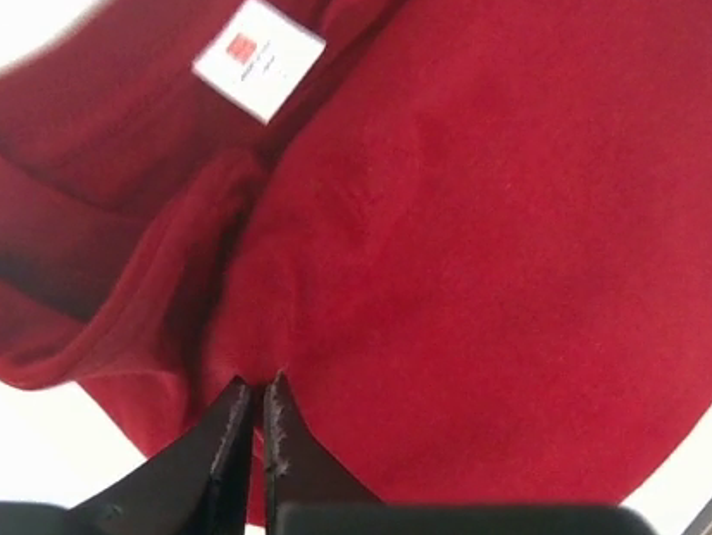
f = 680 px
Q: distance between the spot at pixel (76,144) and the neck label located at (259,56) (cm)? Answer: roughly 5.4 centimetres
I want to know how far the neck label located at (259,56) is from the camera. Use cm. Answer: roughly 18.3 centimetres
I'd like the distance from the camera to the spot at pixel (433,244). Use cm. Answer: roughly 20.8 centimetres
